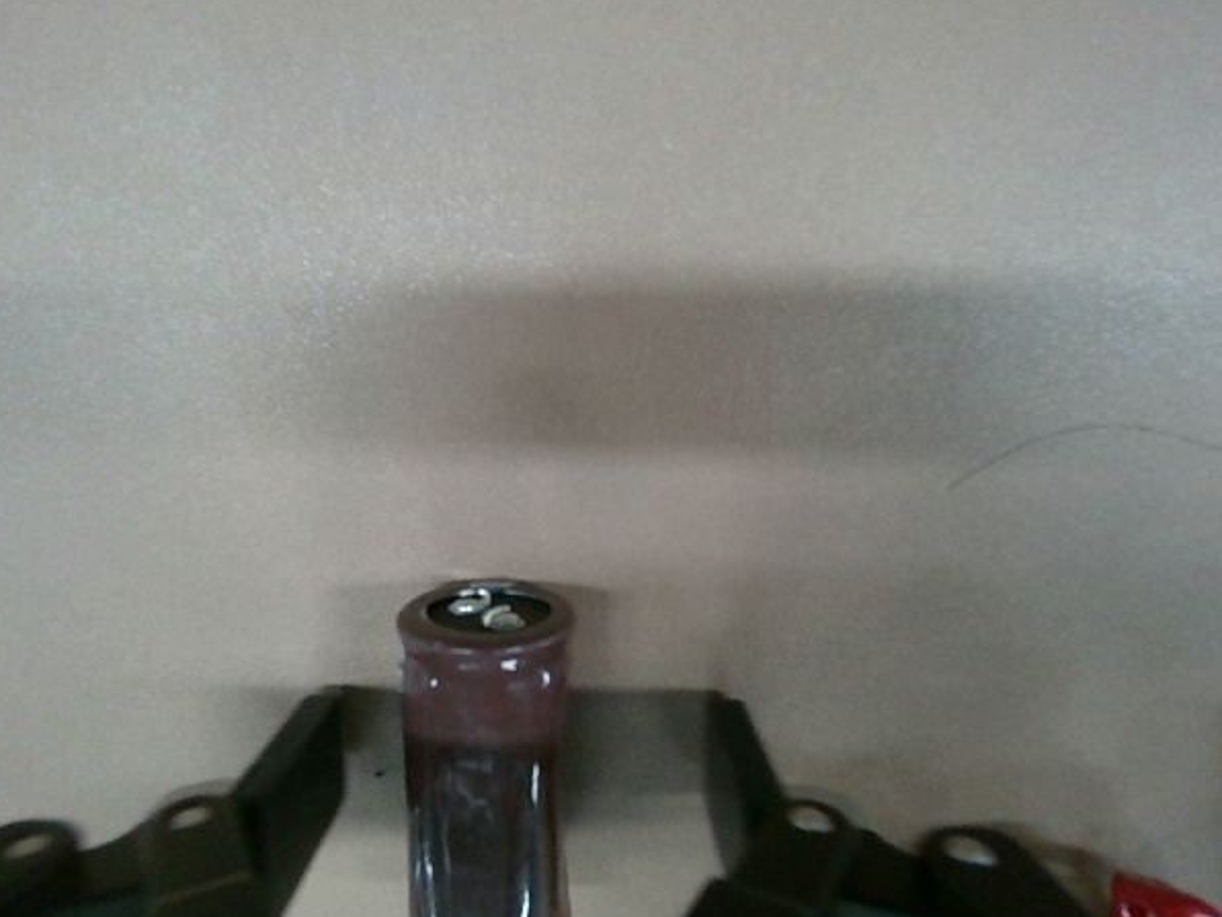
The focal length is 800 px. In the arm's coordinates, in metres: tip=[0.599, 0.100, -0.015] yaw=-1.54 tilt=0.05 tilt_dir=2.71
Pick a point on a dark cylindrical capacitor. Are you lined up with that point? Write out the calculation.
Dark cylindrical capacitor: pixel (486, 643)
Spot straight below the gripper: (522, 756)
Gap right in the image ≈ -0.002 m
Gap up in the image ≈ 0.039 m
Image right, in the arm's axes = (cos(yaw), sin(yaw)) = (cos(-1.54), sin(-1.54)) = (0.031, -1.000)
Image up, in the arm's axes = (-sin(yaw), cos(yaw)) = (1.000, 0.031)
Move = gap right × image right + gap up × image up = -0.002 × (0.031, -1.000) + 0.039 × (1.000, 0.031) = (0.039, 0.003) m
Target = tip + move = (0.599, 0.100) + (0.039, 0.003) = (0.638, 0.103) m
Distance to move = √(0.039² + 0.003²) = 0.039 m
Lined up (within 0.02 m)? 0.039 ≥ 0.02, so no
